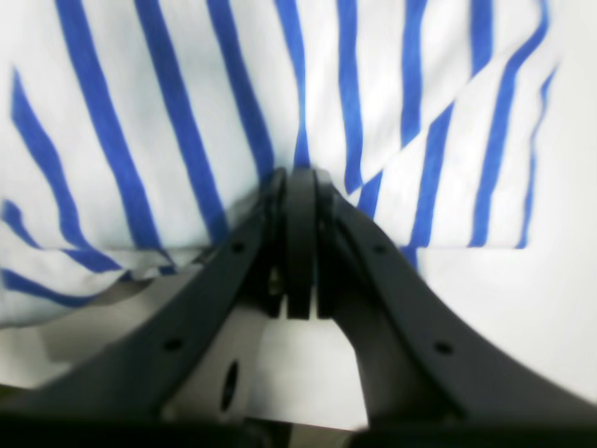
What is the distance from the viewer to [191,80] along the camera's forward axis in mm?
112

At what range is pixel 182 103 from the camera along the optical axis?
0.113 metres

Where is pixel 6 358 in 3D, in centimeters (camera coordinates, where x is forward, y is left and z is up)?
(16.6, 14.2, -6.5)

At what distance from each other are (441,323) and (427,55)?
8.8cm

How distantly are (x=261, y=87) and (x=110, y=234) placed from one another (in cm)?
7.1

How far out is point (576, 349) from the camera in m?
0.136

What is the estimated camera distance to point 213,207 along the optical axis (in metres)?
0.115

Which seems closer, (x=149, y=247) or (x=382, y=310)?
(x=382, y=310)

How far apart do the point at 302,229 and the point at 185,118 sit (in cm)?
5.9

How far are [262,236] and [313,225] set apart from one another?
0.53 inches

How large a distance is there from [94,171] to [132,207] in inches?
0.67

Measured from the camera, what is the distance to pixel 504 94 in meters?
0.114

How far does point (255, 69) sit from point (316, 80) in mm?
20

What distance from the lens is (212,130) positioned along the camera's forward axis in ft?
0.375

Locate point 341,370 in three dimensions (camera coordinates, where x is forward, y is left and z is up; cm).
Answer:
(14.8, -1.9, -6.4)

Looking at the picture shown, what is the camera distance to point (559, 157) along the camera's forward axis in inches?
4.81

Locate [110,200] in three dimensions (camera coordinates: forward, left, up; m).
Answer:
(0.116, 0.063, 0.008)

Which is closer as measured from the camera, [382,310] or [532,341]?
[382,310]

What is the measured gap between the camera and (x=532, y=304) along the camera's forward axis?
134 mm

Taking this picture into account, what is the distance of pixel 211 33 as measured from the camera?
108 millimetres
